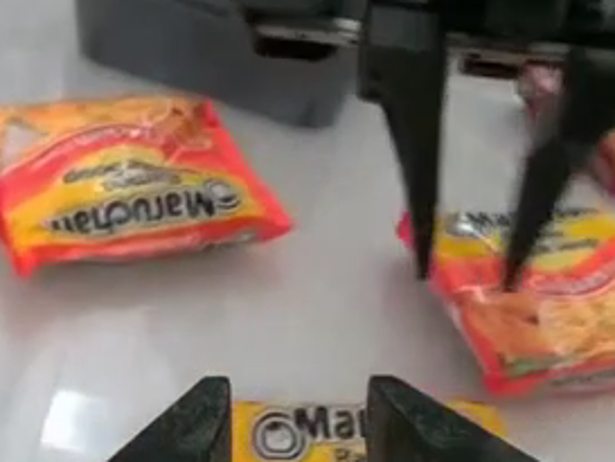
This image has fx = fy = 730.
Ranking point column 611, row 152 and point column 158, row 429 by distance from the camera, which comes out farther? point column 611, row 152
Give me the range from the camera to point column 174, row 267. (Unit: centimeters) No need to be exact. 36
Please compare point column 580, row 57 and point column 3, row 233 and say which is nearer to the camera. point column 580, row 57
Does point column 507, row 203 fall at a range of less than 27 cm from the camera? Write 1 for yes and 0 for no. 0
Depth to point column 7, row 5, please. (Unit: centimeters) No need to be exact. 50
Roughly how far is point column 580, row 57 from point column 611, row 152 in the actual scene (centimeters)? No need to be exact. 28
